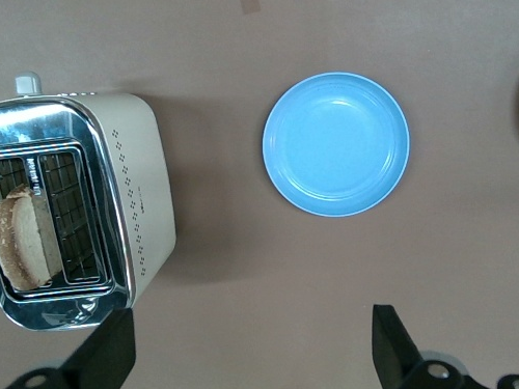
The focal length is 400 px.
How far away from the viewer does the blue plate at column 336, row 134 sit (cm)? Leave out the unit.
55.6
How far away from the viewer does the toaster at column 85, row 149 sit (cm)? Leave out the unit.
39.4
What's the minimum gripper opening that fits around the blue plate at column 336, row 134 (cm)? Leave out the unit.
19.9
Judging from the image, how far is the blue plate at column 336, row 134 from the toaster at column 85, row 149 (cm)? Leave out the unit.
31.5
